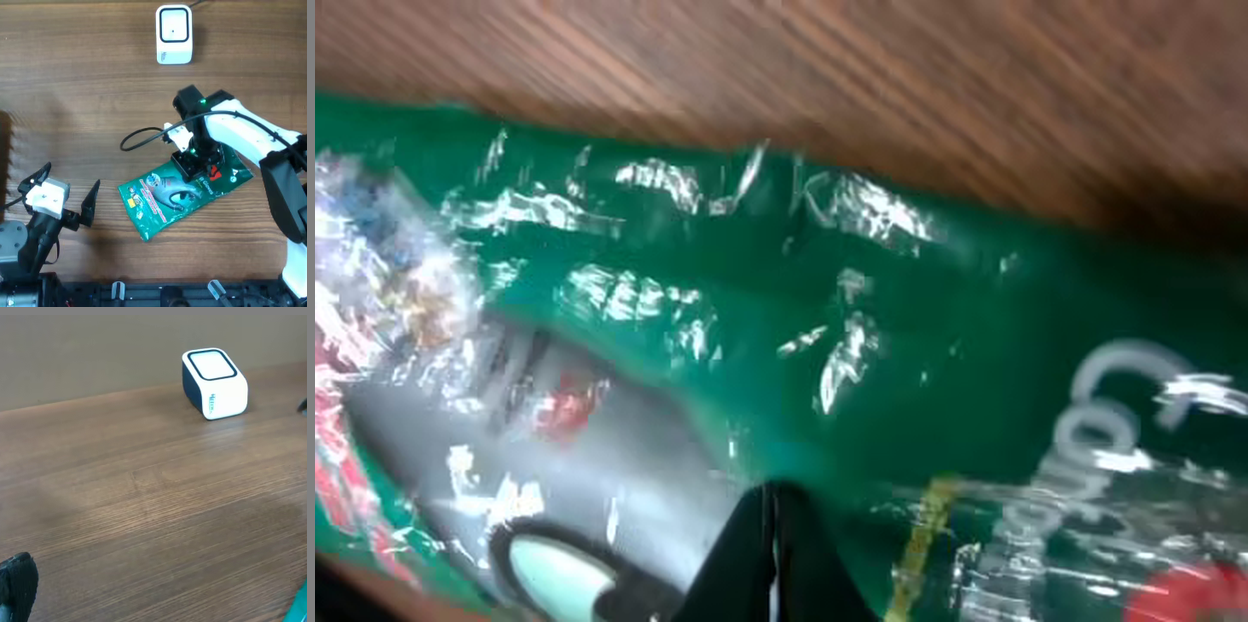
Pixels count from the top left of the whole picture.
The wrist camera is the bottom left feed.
Q: Which horizontal and vertical shift centers the end effector on the small white box at pixel (x=215, y=381)?
A: Right 5.7 cm, up 0.1 cm
Q: Measured only along the gripper's pointing direction, how far away from the fingertips is the small white box at pixel (x=215, y=381)?
A: Approx. 41.2 cm
